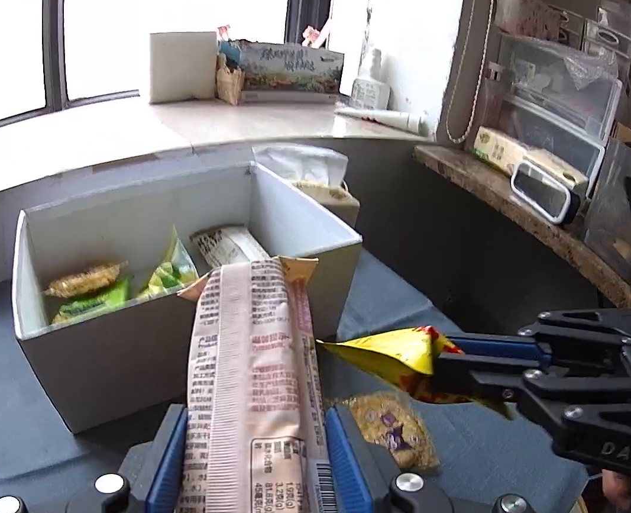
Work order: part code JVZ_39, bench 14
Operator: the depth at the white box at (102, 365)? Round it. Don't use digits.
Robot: twenty-two centimetres
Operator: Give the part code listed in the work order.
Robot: JVZ_39
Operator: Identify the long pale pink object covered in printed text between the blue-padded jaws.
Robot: a snack packet
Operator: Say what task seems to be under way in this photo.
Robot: sorting packaged snacks into a box
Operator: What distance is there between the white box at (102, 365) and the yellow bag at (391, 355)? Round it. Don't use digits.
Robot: twenty centimetres
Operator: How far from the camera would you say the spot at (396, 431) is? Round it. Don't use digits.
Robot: twenty-eight centimetres
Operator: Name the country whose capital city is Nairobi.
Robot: Kenya
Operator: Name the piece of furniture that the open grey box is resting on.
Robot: a cloth-covered table
